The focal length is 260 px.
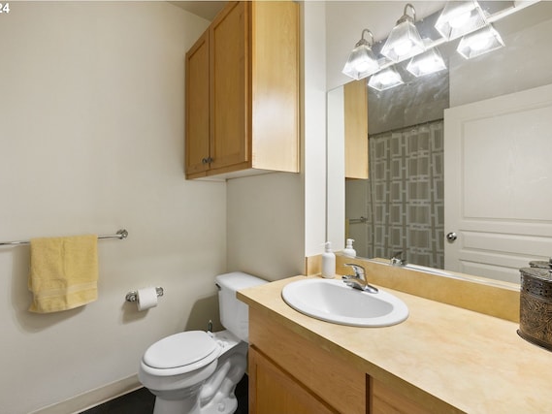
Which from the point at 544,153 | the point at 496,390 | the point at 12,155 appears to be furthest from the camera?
the point at 12,155

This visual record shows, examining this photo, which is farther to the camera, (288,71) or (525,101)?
(288,71)

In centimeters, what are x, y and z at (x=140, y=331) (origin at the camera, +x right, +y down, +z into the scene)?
(-90, 83, 172)

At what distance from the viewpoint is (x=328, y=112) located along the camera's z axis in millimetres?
1498

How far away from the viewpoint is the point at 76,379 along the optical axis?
4.94ft

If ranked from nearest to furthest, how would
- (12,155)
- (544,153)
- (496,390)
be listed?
(496,390) → (544,153) → (12,155)

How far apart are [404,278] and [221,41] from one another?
1548 millimetres

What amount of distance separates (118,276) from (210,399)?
91 centimetres

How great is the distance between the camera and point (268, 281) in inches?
64.5

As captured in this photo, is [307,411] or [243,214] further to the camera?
[243,214]

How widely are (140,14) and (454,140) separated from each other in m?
2.01

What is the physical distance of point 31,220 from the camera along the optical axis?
1.39 metres

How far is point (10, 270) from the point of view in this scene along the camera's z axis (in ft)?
4.41

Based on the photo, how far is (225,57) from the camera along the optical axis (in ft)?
4.62

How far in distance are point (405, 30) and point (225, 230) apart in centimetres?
166

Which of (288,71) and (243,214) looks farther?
(243,214)

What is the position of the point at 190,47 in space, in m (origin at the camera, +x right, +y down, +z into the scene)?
(-0.63, -1.19, 1.92)

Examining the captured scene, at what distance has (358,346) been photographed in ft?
2.36

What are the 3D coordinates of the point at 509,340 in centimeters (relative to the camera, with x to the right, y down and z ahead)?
(67, 39, 75)

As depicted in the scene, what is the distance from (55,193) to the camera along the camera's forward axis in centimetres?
145

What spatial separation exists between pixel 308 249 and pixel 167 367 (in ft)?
2.92

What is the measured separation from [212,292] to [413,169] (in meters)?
1.65

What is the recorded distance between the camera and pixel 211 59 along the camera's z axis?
1.54 meters
